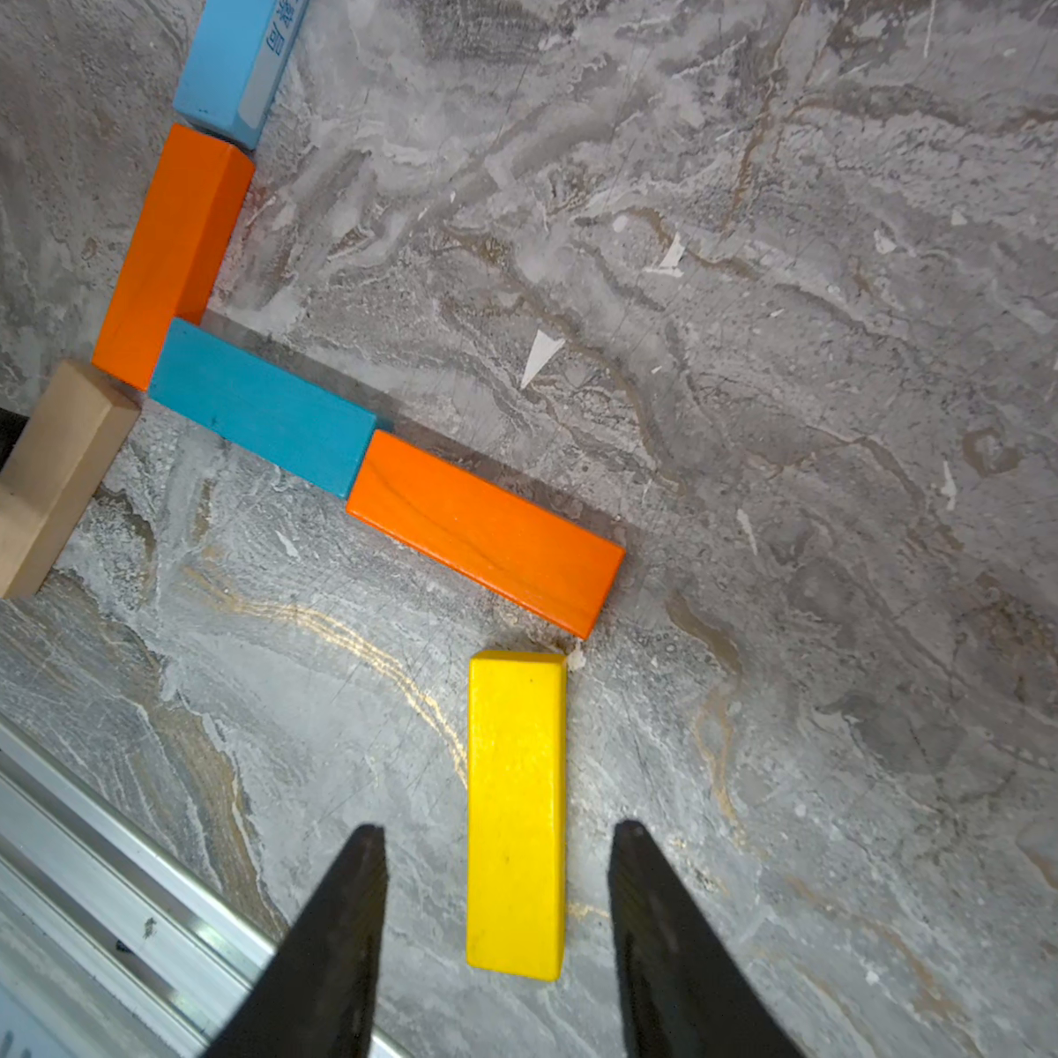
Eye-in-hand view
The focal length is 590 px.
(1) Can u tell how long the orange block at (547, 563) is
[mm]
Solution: 89
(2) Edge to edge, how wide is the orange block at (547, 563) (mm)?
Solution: 28
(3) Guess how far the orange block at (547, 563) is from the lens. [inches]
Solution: 7.2
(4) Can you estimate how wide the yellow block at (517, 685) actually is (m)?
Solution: 0.030
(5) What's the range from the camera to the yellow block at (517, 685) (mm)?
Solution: 183
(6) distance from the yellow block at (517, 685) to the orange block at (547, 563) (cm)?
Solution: 3.6
